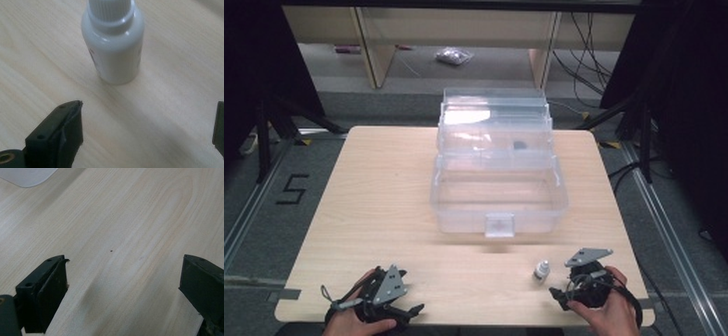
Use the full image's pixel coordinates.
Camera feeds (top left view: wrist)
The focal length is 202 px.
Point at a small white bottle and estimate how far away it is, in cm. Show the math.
Position in the image: (113, 39)
Endpoints: (83, 36), (142, 36)
Apparent size = 142 - 83 = 59 px
True size ≈ 2.9 cm
Distance from the camera = focal length × true size / apparent size = 202 × 2.9 / 59 = 9.9 cm
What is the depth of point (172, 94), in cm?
13.6
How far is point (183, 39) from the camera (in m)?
0.145
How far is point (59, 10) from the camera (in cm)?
15.1
